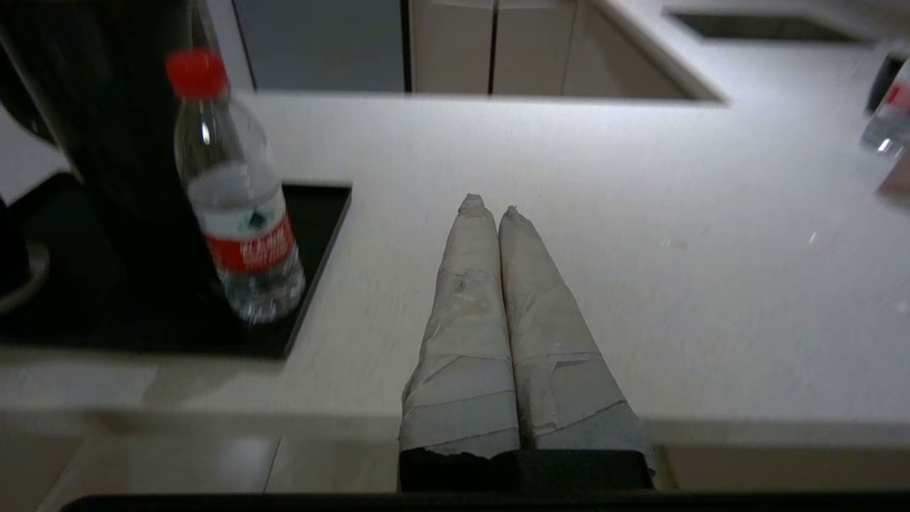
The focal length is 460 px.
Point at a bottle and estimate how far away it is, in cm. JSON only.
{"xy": [232, 183], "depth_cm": 30.6}
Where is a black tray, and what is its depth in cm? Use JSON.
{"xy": [93, 310], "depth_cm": 38.9}
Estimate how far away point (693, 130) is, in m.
0.667
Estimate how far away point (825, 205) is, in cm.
53.2
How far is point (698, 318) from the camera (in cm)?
40.2
